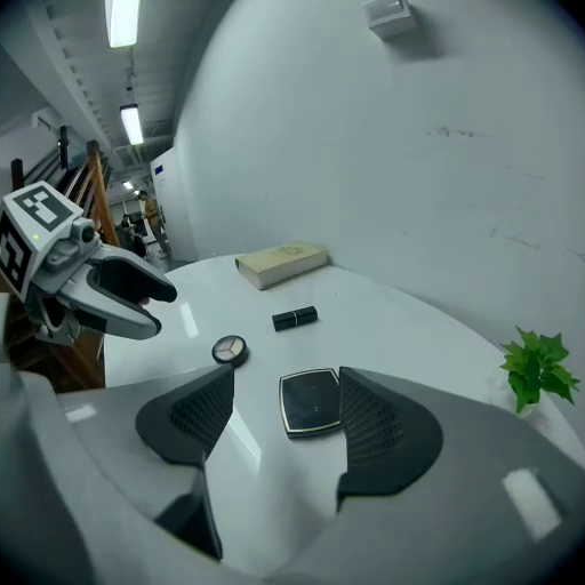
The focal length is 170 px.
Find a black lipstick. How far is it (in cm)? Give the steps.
Pixel: (294, 318)
Edges: (273, 324), (316, 313)
Size in pixels = √((316 − 273)² + (324 − 313)²) = 44 px
Actual size ≈ 7.3 cm
Distance from the camera = focal length × actual size / size in pixels = 170 × 7.3 / 44 = 28.2 cm
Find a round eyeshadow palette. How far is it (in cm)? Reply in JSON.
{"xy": [229, 351], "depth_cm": 22.5}
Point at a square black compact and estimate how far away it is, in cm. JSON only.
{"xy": [311, 402], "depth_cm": 15.2}
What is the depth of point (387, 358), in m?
0.205
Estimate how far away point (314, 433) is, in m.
0.128
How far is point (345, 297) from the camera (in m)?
0.340
